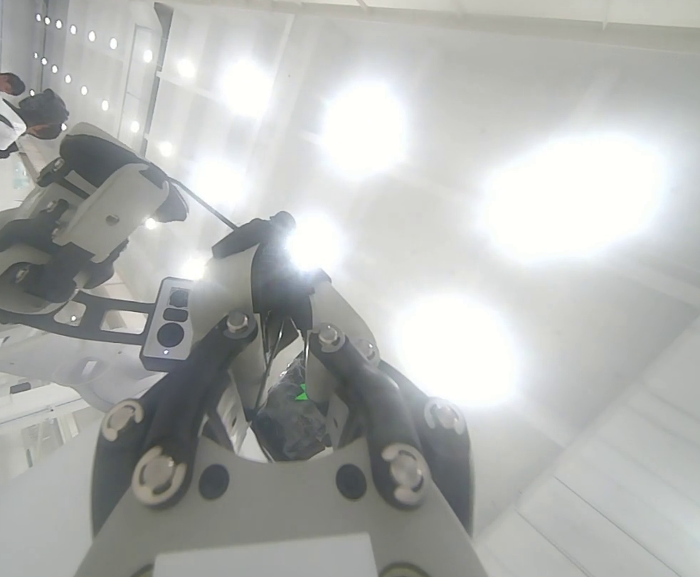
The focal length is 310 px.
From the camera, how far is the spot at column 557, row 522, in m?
About 4.917 meters
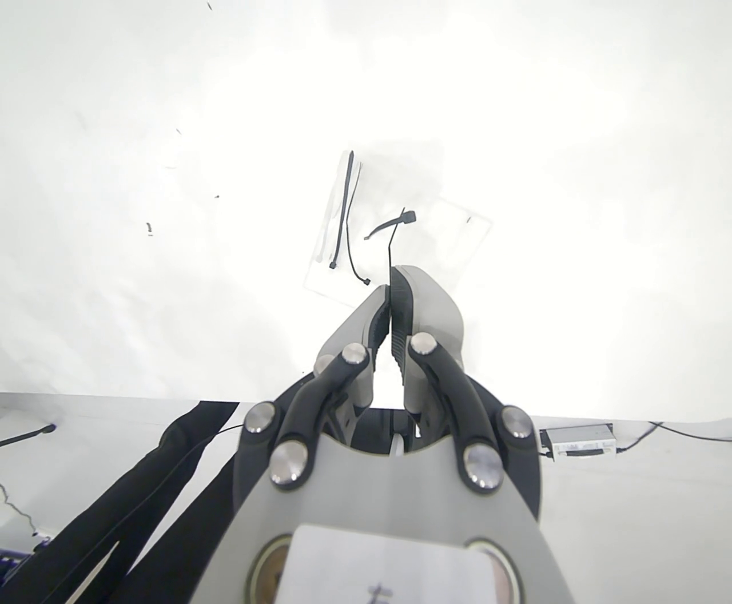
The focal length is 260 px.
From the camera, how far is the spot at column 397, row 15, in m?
About 0.140 meters
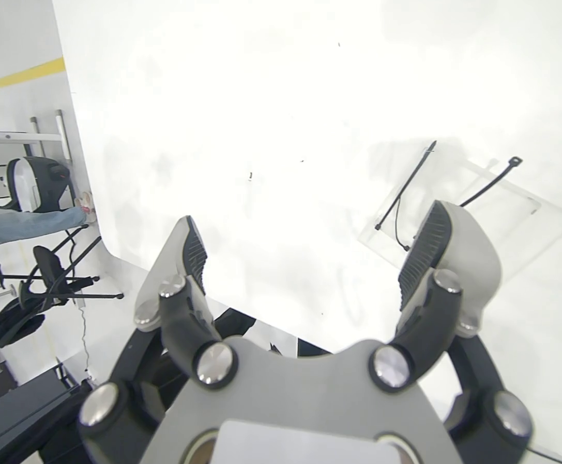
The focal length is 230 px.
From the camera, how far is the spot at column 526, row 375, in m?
About 0.182 meters
